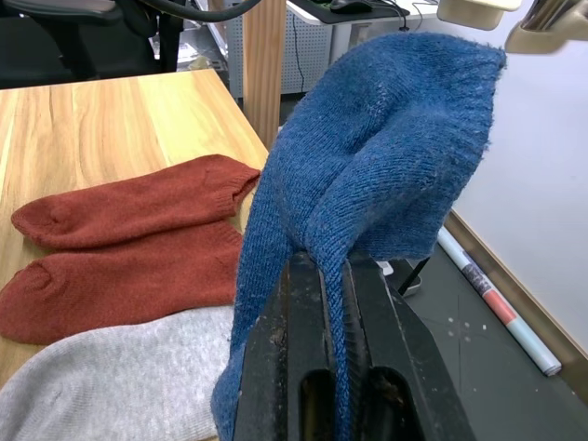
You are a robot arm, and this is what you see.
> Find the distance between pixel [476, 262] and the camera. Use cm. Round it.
113
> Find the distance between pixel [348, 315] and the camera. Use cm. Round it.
7
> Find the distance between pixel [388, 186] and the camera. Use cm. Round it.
9
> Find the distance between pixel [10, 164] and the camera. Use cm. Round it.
36
